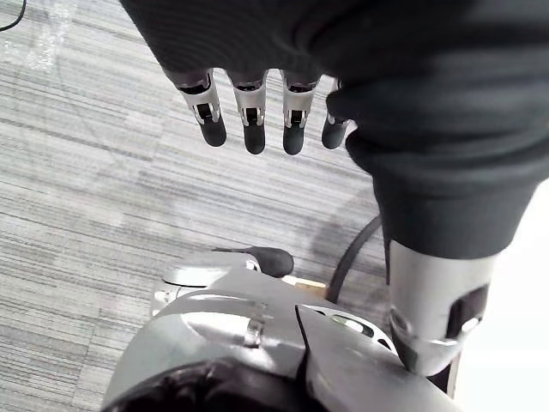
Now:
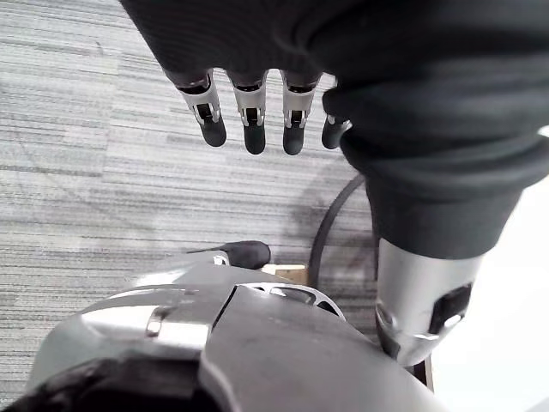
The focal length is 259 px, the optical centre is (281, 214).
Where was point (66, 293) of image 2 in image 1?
[100, 263]
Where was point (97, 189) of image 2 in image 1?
[145, 172]
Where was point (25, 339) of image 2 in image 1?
[55, 297]
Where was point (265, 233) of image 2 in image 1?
[291, 244]
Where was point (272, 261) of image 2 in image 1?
[293, 273]
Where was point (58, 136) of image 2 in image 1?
[121, 118]
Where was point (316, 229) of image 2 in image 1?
[343, 251]
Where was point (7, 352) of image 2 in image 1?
[36, 305]
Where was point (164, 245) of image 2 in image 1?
[195, 235]
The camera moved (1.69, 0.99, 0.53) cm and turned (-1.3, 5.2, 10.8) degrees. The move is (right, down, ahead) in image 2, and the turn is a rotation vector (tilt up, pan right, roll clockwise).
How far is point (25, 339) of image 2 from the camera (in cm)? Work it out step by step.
Match in image 1: (55, 297)
Lens distortion: small
With the camera's turn undone = (55, 297) rotated by (1.3, -5.2, -10.8) degrees = (34, 344)
Parallax in x = 34 - 25 = 9 px, too small to triangulate
Depth by eye: about 48.5 cm
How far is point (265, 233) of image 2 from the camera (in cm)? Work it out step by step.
Match in image 1: (291, 244)
Lens distortion: small
With the camera's turn undone = (291, 244) rotated by (1.3, -5.2, -10.8) degrees = (273, 238)
Parallax in x = 273 - 265 = 8 px, too small to triangulate
Depth by eye: about 57.8 cm
